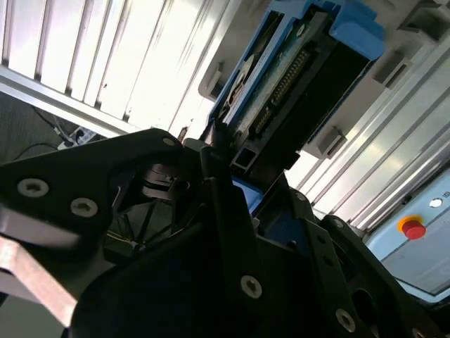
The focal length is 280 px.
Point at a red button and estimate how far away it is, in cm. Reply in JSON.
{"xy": [413, 229], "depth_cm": 41.4}
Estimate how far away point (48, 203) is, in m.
0.064
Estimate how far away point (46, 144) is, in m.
1.354
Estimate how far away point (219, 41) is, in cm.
33.4
